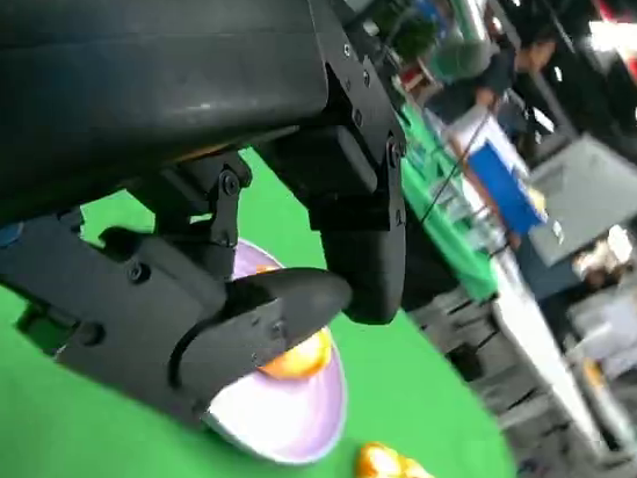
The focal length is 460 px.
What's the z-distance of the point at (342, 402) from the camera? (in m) 0.405 m
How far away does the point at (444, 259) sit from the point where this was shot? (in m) 1.110 m
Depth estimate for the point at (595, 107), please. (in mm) 5258 mm
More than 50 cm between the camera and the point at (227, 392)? no
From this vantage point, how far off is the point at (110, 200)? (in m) 0.355 m
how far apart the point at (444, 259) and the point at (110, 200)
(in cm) 89.2 cm
